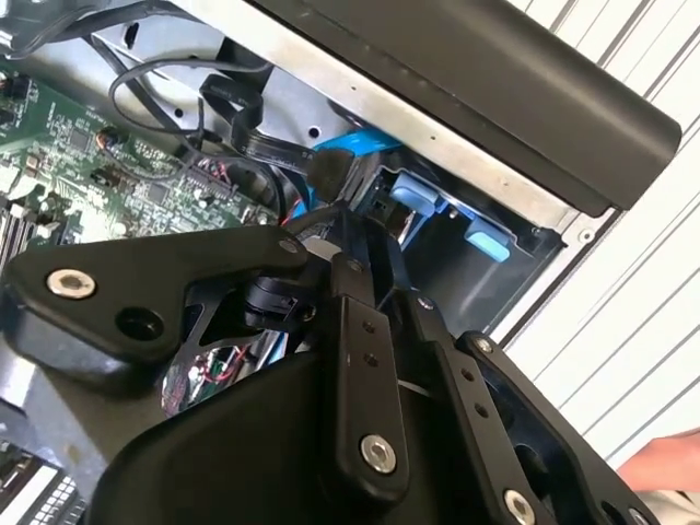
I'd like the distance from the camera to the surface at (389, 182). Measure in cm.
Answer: 16.1 cm
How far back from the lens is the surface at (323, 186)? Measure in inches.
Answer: 4.6 in
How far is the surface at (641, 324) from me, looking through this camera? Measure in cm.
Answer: 33.2 cm
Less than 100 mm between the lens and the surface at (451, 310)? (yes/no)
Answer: no
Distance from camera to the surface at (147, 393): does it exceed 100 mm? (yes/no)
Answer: no
